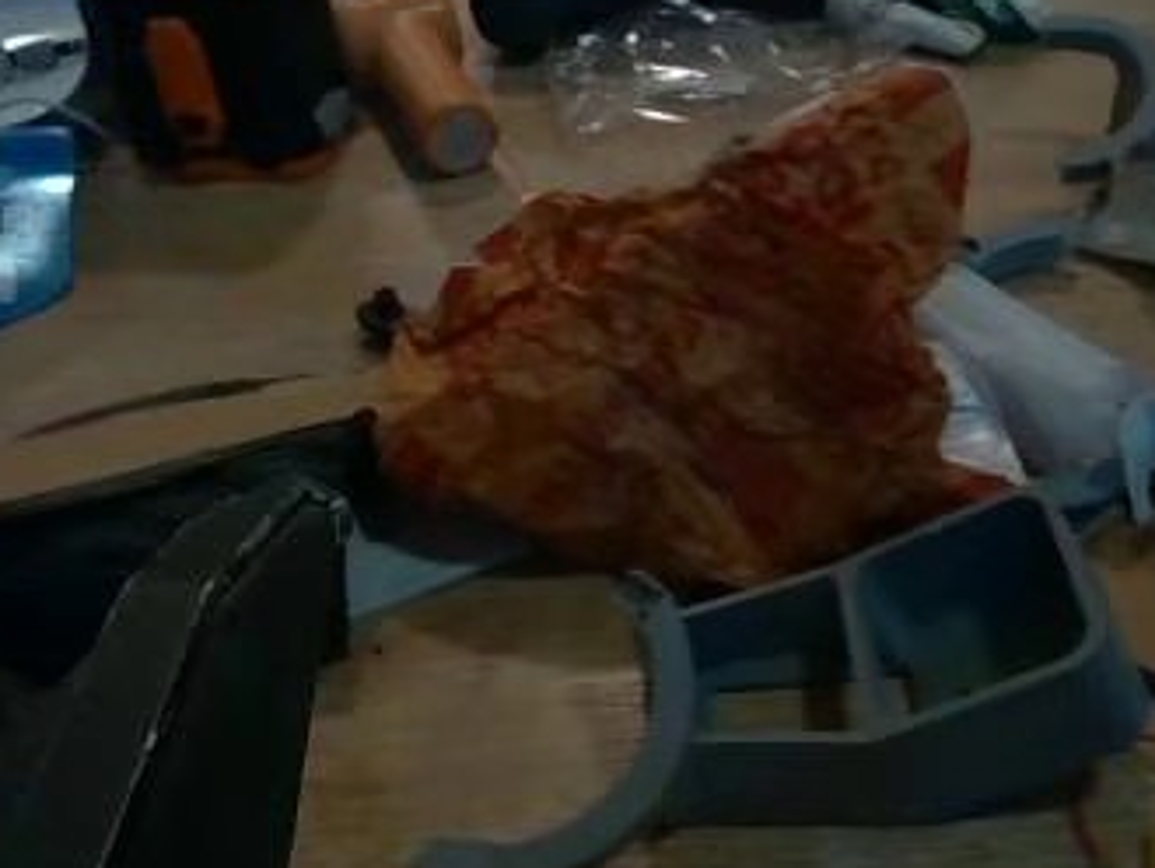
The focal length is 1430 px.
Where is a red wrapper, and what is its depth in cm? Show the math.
Pixel: (694, 358)
Endpoints: (397, 487), (937, 283)
Apparent size = √((937 - 397)² + (487 - 283)²) = 577 px
Physical size ≈ 13.2 cm
Distance = focal length × physical size / apparent size = 1430 × 13.2 / 577 = 32.7 cm
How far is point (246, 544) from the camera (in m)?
0.092
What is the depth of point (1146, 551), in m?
0.312
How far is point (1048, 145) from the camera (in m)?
0.475
